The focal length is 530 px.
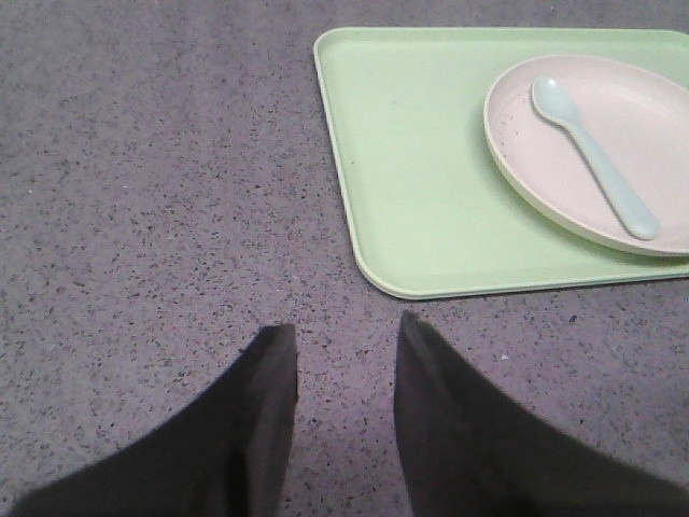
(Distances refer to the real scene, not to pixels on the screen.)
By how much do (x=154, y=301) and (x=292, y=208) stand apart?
10.3 centimetres

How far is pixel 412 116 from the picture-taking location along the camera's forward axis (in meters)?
0.413

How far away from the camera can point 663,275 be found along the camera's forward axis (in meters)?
0.324

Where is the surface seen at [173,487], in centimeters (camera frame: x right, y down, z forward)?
(-1.9, 2.8, 6.0)

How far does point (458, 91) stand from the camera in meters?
0.439

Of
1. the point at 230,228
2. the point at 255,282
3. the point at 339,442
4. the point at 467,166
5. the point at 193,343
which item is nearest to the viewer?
the point at 339,442

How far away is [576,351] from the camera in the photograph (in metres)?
0.301

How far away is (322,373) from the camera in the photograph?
277mm

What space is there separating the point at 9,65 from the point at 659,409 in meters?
0.490

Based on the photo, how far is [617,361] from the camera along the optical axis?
300 millimetres

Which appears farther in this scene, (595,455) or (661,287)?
(661,287)

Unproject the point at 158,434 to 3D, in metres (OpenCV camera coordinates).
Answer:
(-0.026, 0.028, 0.074)

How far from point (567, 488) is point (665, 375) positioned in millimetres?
287

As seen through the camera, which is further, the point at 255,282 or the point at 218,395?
the point at 255,282

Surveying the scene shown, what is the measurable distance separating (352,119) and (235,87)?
0.096 m

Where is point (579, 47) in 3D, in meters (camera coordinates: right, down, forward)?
(0.215, -0.171, 0.488)

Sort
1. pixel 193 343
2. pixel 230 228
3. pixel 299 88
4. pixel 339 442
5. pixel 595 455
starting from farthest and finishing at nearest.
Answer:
pixel 299 88 > pixel 230 228 > pixel 193 343 > pixel 339 442 > pixel 595 455

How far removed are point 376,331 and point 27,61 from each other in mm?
338

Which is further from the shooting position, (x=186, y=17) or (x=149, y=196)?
(x=186, y=17)

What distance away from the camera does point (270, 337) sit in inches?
4.21

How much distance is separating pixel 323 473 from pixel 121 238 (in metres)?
0.178

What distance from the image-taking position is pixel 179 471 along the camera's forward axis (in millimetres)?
64

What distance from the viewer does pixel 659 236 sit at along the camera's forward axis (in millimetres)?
352
